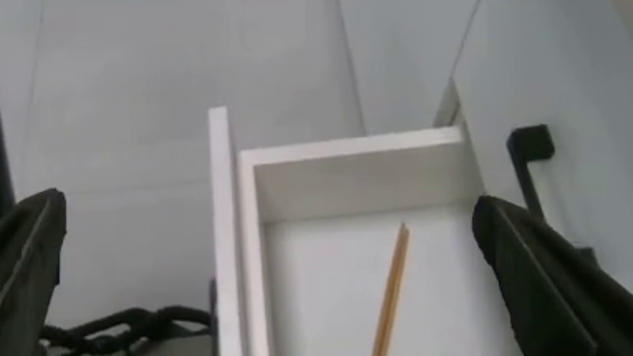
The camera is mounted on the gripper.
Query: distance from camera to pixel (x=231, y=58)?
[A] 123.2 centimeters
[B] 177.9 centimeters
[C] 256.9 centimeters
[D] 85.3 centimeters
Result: [A] 123.2 centimeters
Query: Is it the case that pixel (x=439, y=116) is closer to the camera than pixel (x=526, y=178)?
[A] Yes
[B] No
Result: [B] No
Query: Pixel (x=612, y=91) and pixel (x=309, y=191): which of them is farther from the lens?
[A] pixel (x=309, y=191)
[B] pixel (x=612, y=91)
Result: [A] pixel (x=309, y=191)
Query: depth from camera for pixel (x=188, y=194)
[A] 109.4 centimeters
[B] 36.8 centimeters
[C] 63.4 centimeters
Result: [A] 109.4 centimeters
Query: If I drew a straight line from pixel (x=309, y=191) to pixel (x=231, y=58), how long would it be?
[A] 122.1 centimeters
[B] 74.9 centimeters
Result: [B] 74.9 centimeters
